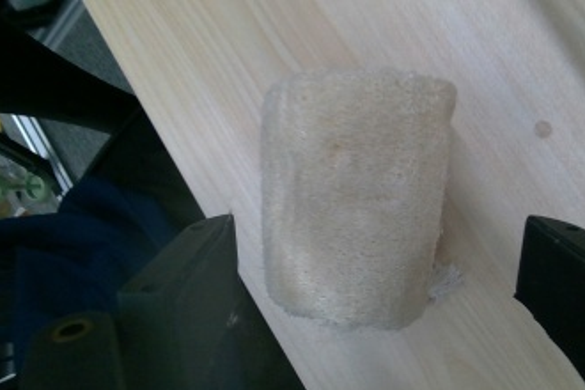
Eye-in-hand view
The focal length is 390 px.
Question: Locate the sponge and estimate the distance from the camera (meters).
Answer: x=355, y=199, 0.112 m

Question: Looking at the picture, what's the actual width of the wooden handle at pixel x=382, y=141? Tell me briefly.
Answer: The camera can't see the wooden handle from here.

